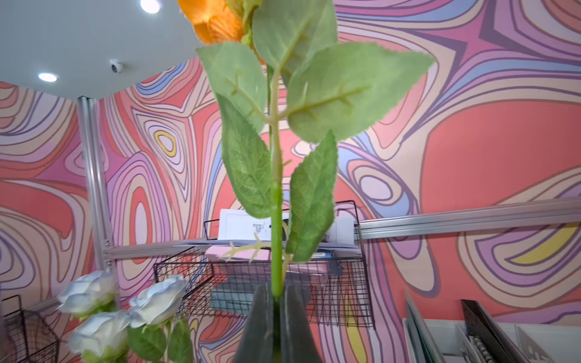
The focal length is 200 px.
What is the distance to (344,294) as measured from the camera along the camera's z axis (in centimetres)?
44.9

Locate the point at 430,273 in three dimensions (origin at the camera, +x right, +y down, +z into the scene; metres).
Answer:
(0.293, 0.167, 0.396)

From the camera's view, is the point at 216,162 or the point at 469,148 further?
the point at 216,162

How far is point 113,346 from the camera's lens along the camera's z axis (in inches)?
10.89

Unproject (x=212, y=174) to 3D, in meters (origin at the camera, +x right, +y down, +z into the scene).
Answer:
(-0.191, -0.017, 0.572)

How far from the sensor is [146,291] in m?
0.309

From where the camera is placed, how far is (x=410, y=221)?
0.388 meters

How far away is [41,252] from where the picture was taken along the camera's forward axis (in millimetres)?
555

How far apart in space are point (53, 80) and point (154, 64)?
291mm

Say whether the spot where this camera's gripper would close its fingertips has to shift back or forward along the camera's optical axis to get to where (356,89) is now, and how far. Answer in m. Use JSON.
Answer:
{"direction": "back", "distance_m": 0.019}

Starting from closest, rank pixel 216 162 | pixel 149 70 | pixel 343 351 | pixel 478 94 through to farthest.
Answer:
pixel 478 94 → pixel 343 351 → pixel 216 162 → pixel 149 70

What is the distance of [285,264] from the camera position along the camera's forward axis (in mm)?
93

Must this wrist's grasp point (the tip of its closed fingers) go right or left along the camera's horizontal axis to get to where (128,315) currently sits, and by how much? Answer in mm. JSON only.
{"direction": "left", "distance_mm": 224}

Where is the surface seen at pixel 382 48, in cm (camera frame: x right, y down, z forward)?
(3.5, -4.3, 7.0)

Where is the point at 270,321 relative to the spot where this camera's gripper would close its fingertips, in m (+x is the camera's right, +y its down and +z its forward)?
(-0.004, -0.005, -0.024)

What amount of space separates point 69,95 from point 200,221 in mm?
590

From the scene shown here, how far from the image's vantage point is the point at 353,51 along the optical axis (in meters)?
0.073

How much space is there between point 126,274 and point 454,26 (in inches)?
41.56

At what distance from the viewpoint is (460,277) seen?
380 millimetres

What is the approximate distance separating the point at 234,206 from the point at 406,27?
538mm

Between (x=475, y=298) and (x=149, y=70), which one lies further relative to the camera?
(x=149, y=70)

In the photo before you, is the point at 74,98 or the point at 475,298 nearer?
the point at 475,298

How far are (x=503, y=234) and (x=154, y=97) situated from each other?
903 millimetres

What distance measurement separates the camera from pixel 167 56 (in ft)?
1.861

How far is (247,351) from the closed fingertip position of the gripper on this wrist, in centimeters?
3.8

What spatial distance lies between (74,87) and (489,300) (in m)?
1.146

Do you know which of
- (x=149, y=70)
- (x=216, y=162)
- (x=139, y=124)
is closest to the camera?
(x=216, y=162)
